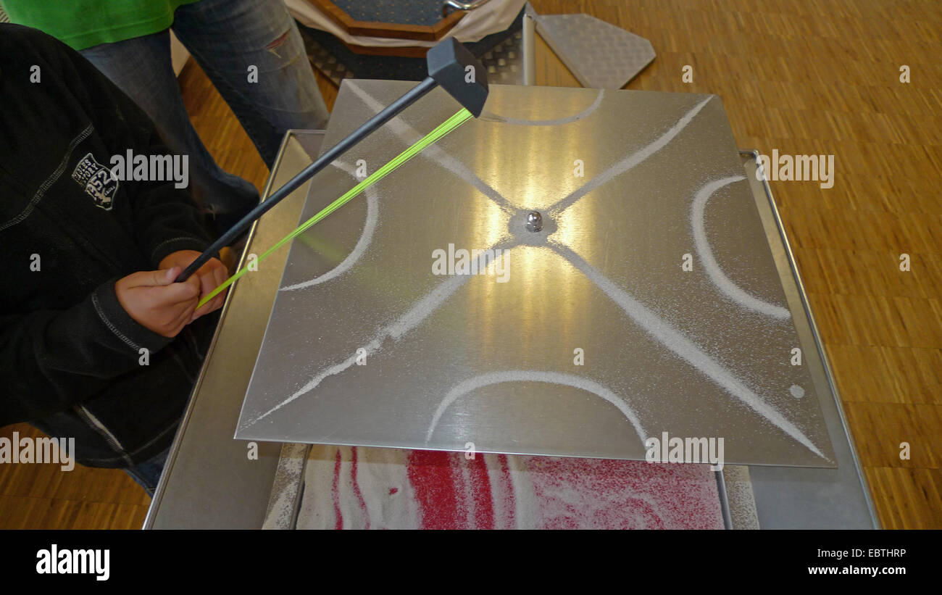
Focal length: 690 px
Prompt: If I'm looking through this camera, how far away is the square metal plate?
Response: Approximately 68.6 centimeters.

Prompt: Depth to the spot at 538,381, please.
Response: Approximately 63.2 centimeters.

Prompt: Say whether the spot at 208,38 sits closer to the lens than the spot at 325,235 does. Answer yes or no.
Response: No.

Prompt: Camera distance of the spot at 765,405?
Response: Approximately 62.5 centimeters.

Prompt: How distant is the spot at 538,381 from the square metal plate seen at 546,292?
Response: Approximately 9.9 centimeters.

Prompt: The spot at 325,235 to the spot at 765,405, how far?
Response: Approximately 46.0 centimeters.

